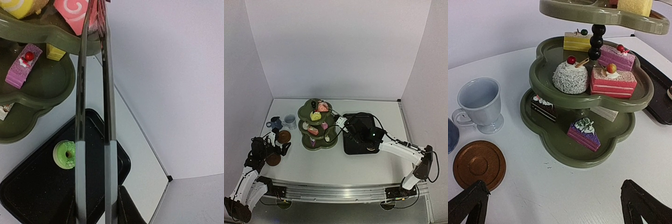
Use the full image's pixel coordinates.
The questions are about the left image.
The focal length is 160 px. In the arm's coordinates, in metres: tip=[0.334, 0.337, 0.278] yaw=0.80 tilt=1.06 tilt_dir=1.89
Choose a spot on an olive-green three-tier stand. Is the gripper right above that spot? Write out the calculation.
Olive-green three-tier stand: pixel (22, 32)
Spot straight below the gripper: (15, 179)
Offset right in the image ≈ -0.067 m, after correcting for the viewing angle (in raw pixels, the point is right of the landing spot)
Offset up in the image ≈ 0.119 m
Image right, in the arm's axes = (cos(yaw), sin(yaw)) = (cos(0.80), sin(0.80)) = (0.697, 0.717)
Image up, in the arm's axes = (-sin(yaw), cos(yaw)) = (-0.717, 0.697)
Move = offset right · image right + offset up · image up = -0.067 · (0.697, 0.717) + 0.119 · (-0.717, 0.697) = (-0.132, 0.035) m
Goal = tip + move = (0.334, 0.337) + (-0.132, 0.035) = (0.202, 0.372) m
Length of the move = √((-0.132)² + 0.035²) = 0.137 m
Lined up (within 0.02 m)? 0.137 ≥ 0.02, so no
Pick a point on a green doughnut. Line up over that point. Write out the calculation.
Green doughnut: pixel (64, 155)
Spot straight below the gripper: (15, 179)
Offset right in the image ≈ 0.102 m
Offset up in the image ≈ 0.066 m
Image right, in the arm's axes = (cos(yaw), sin(yaw)) = (cos(0.80), sin(0.80)) = (0.697, 0.717)
Image up, in the arm's axes = (-sin(yaw), cos(yaw)) = (-0.717, 0.697)
Move = offset right · image right + offset up · image up = 0.102 · (0.697, 0.717) + 0.066 · (-0.717, 0.697) = (0.024, 0.119) m
Goal = tip + move = (0.334, 0.337) + (0.024, 0.119) = (0.358, 0.456) m
Length of the move = √(0.024² + 0.119²) = 0.121 m
Lined up already (within 0.02 m)? 0.121 ≥ 0.02, so no
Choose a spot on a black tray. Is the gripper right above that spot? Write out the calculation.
Black tray: pixel (32, 191)
Spot straight below the gripper: (15, 179)
Offset right in the image ≈ 0.039 m
Offset up in the image ≈ -0.023 m
Image right, in the arm's axes = (cos(yaw), sin(yaw)) = (cos(0.80), sin(0.80)) = (0.697, 0.717)
Image up, in the arm's axes = (-sin(yaw), cos(yaw)) = (-0.717, 0.697)
Move = offset right · image right + offset up · image up = 0.039 · (0.697, 0.717) + (-0.023) · (-0.717, 0.697) = (0.044, 0.012) m
Goal = tip + move = (0.334, 0.337) + (0.044, 0.012) = (0.378, 0.349) m
Length of the move = √(0.044² + 0.012²) = 0.046 m
Lined up (within 0.02 m)? 0.046 ≥ 0.02, so no
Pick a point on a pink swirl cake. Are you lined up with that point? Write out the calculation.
Pink swirl cake: pixel (70, 10)
Spot straight below the gripper: (15, 179)
Offset right in the image ≈ -0.033 m, after correcting for the viewing angle (in raw pixels, the point is right of the landing spot)
Offset up in the image ≈ 0.163 m
Image right, in the arm's axes = (cos(yaw), sin(yaw)) = (cos(0.80), sin(0.80)) = (0.697, 0.717)
Image up, in the arm's axes = (-sin(yaw), cos(yaw)) = (-0.717, 0.697)
Move = offset right · image right + offset up · image up = -0.033 · (0.697, 0.717) + 0.163 · (-0.717, 0.697) = (-0.140, 0.090) m
Goal = tip + move = (0.334, 0.337) + (-0.140, 0.090) = (0.194, 0.427) m
Length of the move = √((-0.140)² + 0.090²) = 0.166 m
Lined up (within 0.02 m)? 0.166 ≥ 0.02, so no
